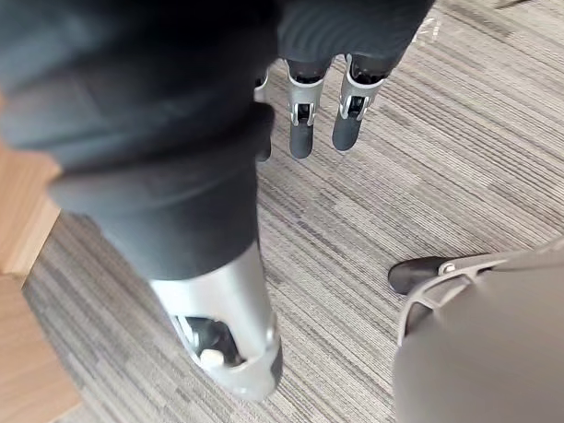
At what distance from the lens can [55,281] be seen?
795 millimetres

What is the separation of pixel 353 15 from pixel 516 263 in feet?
0.723

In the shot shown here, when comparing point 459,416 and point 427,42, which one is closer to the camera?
point 459,416

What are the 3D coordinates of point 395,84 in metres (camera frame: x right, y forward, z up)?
(0.213, 0.542, 0.239)

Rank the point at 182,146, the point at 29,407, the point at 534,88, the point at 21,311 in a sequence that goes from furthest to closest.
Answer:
the point at 21,311 → the point at 29,407 → the point at 534,88 → the point at 182,146

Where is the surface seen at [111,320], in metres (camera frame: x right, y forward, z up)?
(-0.464, 0.727, -0.295)

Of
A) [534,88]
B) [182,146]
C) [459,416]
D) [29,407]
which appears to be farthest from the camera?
[29,407]

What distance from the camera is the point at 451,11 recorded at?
0.521 m

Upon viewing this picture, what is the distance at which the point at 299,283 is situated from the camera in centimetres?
58.0

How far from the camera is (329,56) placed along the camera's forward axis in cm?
7.4

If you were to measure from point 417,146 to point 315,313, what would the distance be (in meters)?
0.376

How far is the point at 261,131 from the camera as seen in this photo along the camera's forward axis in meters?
0.051

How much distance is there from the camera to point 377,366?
53.5cm

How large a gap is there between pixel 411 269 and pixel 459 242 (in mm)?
101

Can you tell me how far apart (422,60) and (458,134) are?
0.498ft

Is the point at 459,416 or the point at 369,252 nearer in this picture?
the point at 459,416

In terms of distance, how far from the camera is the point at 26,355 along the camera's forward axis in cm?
64.6

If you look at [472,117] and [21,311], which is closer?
[472,117]

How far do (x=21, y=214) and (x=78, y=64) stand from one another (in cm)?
102.4

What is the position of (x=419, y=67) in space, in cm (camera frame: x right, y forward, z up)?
(25.2, 53.2, 26.4)

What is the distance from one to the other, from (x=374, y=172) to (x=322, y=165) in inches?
4.01

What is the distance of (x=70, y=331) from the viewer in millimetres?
773

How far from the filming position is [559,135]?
471mm
